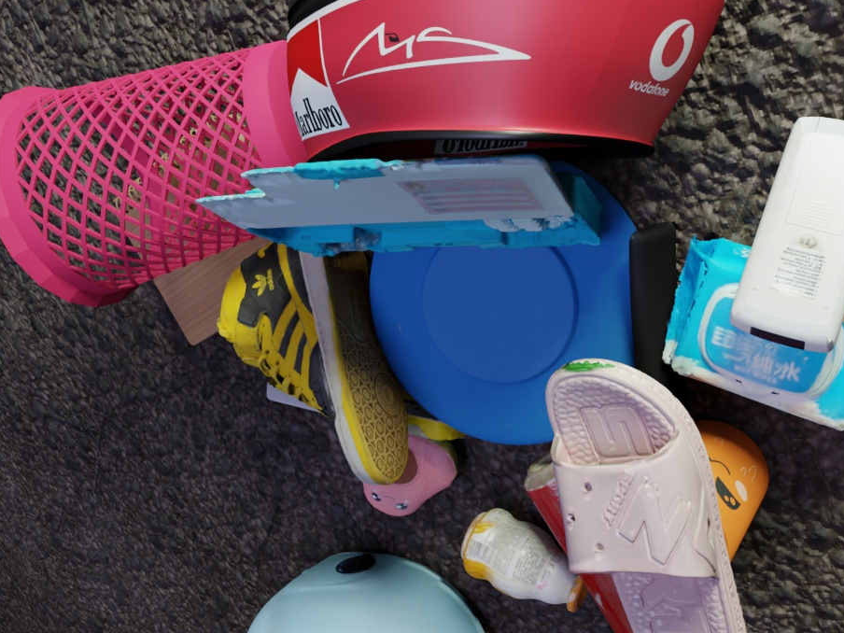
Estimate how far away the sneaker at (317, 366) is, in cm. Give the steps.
Edges: (228, 278), (407, 460)
Physical size across the view ≈ 20.6 cm
Apparent size = sqrt((407 - 228)^2 + (460 - 278)^2) = 255 px
Focal length ≈ 860 px
Distance from the camera = focal length * physical size / apparent size = 860 * 20.6 / 255 = 69.5 cm
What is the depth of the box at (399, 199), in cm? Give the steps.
Edges: (212, 212), (596, 197)
Physical size across the view ≈ 23.9 cm
Apparent size = sqrt((596 - 212)^2 + (212 - 197)^2) = 384 px
Distance from the camera = focal length * physical size / apparent size = 860 * 23.9 / 384 = 53.5 cm
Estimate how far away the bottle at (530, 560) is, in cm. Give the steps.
Edges: (464, 533), (583, 598)
Physical size across the view ≈ 11.5 cm
Apparent size = sqrt((583 - 464)^2 + (598 - 533)^2) = 136 px
Distance from the camera = focal length * physical size / apparent size = 860 * 11.5 / 136 = 72.7 cm
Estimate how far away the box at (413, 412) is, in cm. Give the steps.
Edges: (267, 385), (461, 432)
Physical size across the view ≈ 17.5 cm
Apparent size = sqrt((461 - 267)^2 + (432 - 385)^2) = 200 px
Distance from the camera = focal length * physical size / apparent size = 860 * 17.5 / 200 = 75.2 cm
